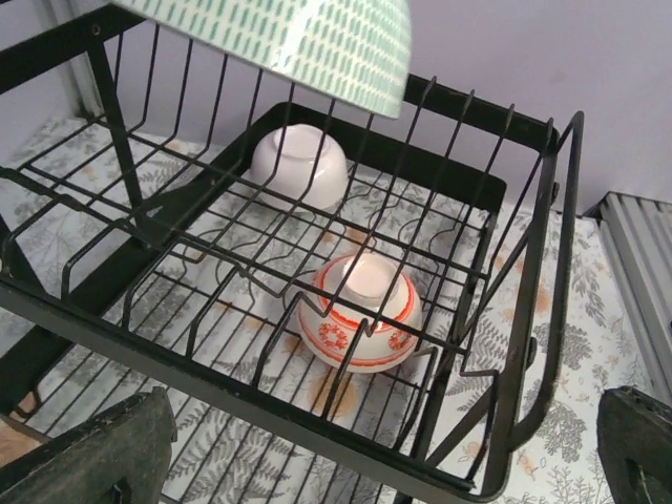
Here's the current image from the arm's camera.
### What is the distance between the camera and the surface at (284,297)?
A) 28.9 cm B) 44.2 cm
B) 44.2 cm

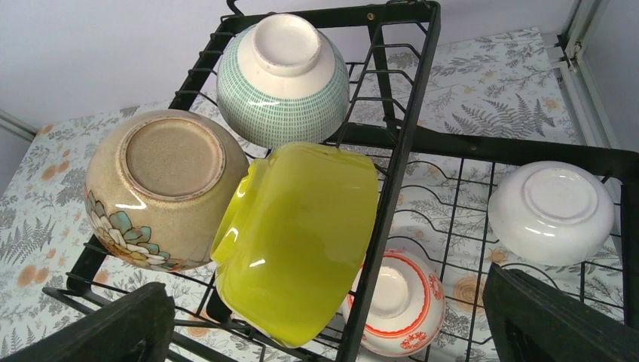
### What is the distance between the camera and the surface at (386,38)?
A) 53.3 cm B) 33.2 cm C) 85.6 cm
A) 53.3 cm

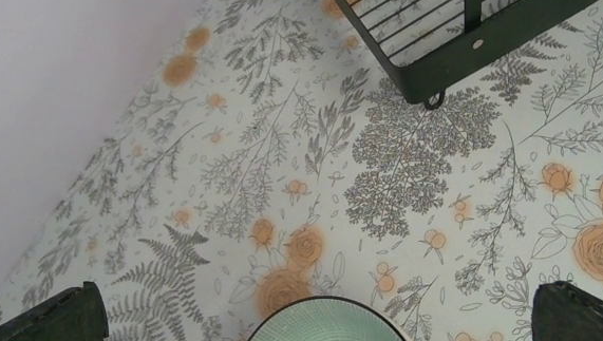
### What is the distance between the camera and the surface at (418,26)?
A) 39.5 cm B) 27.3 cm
A) 39.5 cm

